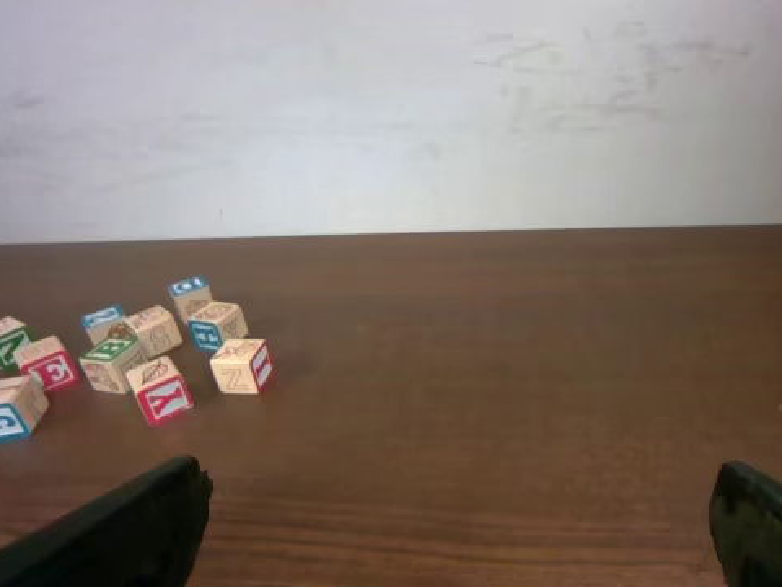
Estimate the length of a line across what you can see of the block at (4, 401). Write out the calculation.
True size ≈ 4.1 cm
Edge pixels: (1, 381), (11, 439)
Size in pixels = √((11 - 1)² + (439 - 381)²) = 59 px
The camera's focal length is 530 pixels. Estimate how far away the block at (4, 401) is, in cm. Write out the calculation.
Depth = focal length · true size / size in pixels = 530 · 4.1 / 59 = 36.8 cm
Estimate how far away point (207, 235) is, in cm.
66.6
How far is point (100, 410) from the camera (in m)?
0.384
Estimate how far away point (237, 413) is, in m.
0.374
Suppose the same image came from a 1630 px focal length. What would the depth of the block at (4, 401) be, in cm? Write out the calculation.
Depth = focal length · true size / size in pixels = 1630 · 4.1 / 59 = 113.3 cm
